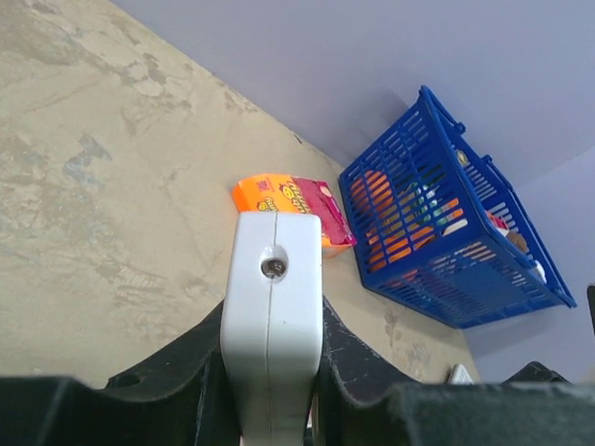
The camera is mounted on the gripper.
(1) What is the distance between the camera and the point at x=559, y=157? A rough figure will do.
Solution: 85 cm
(2) The point at x=290, y=371 — depth? A rough figure will do.
Solution: 8 cm
(3) closer to camera: the point at x=276, y=20 or the point at x=218, y=425?
Solution: The point at x=218, y=425
(4) how far away is the point at x=209, y=107 from the camera in this shot
A rough figure will do.
Solution: 56 cm
(5) Give me the difference in range between the point at x=483, y=254 and the point at x=286, y=378, the first being farther. A rough figure will do.
Solution: 46 cm
